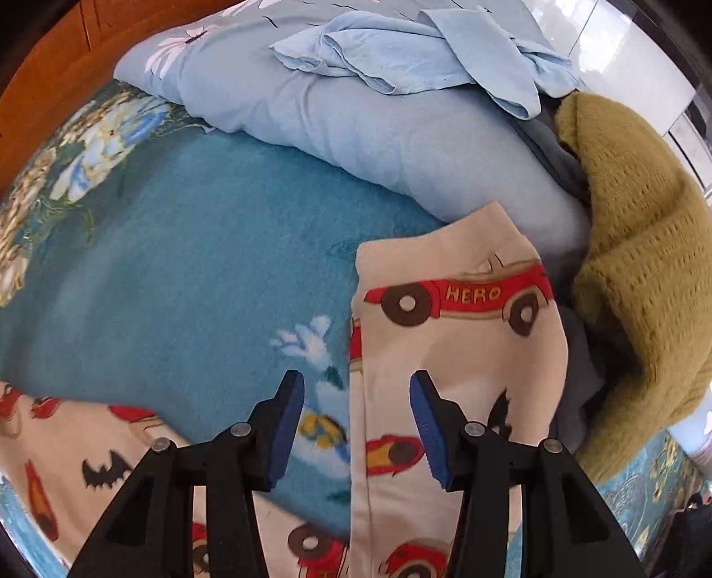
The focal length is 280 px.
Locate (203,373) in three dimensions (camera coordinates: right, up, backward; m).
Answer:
(-0.084, -0.045, -0.131)

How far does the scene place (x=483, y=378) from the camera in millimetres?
116

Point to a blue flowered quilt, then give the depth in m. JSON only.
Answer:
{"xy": [365, 123], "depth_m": 0.159}

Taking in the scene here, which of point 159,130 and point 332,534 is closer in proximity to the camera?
point 332,534

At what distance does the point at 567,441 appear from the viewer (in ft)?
0.300

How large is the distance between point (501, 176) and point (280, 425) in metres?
0.178

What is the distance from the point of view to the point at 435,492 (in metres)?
0.109

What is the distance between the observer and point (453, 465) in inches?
2.45

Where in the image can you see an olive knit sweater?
(640, 248)

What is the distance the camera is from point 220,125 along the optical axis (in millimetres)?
194

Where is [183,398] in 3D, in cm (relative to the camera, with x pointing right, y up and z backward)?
(-9.6, -5.9, -12.3)

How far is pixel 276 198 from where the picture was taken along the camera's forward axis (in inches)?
7.01

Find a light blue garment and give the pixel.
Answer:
(427,46)

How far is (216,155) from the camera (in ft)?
0.628

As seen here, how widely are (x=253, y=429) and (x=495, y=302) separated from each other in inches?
4.73

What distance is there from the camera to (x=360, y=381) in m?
0.138

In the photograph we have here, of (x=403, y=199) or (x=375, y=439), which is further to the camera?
(x=403, y=199)

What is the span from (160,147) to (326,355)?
25.6 cm

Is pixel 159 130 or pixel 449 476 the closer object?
pixel 449 476

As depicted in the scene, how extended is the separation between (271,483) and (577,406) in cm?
12.9

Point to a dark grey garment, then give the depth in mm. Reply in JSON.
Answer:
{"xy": [577, 357], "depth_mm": 94}
